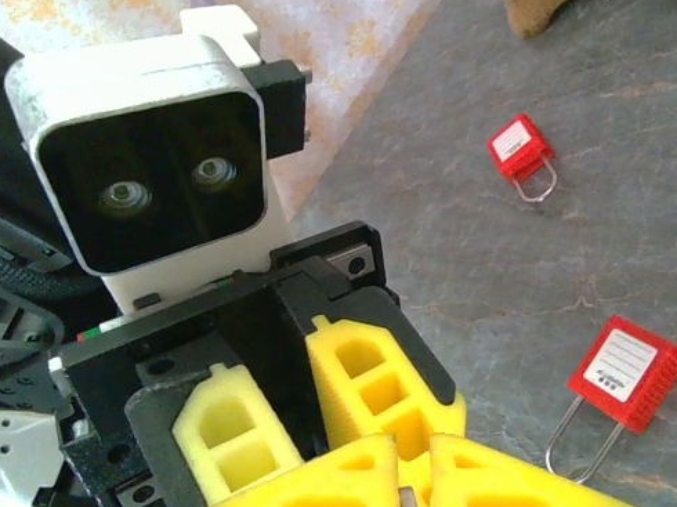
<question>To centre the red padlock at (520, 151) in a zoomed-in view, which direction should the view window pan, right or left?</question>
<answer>Right.</answer>
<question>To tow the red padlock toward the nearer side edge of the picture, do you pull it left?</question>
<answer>No.</answer>
